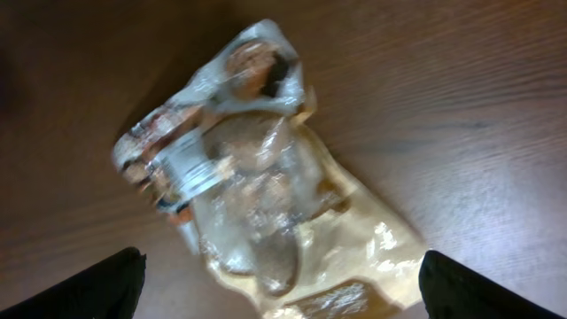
From the viewpoint, the spot at pixel 94,71 is farther than the spot at pixel 388,12 by approximately 0.03m.
The distance from the camera to the spot at pixel 80,58 is 0.20m.
The distance between the camera and the spot at pixel 126,148 comes out to 0.21m.
